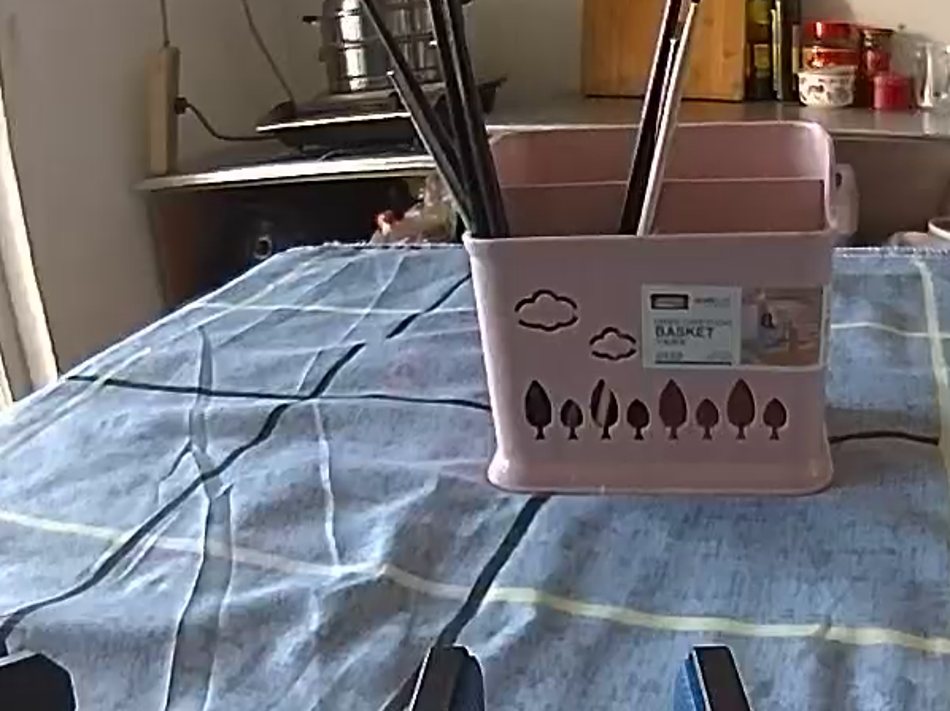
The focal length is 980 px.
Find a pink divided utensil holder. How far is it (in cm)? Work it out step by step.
Pixel: (660, 361)
Edge pixels: (477, 308), (828, 308)
Span in the image = 828 - 477 = 351 px
Real span ≈ 13.9 cm
Depth = focal length × real span / span in the image = 980 × 13.9 / 351 = 38.8 cm
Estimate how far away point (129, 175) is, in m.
1.576
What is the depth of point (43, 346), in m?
1.489
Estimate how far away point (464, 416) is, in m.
0.485
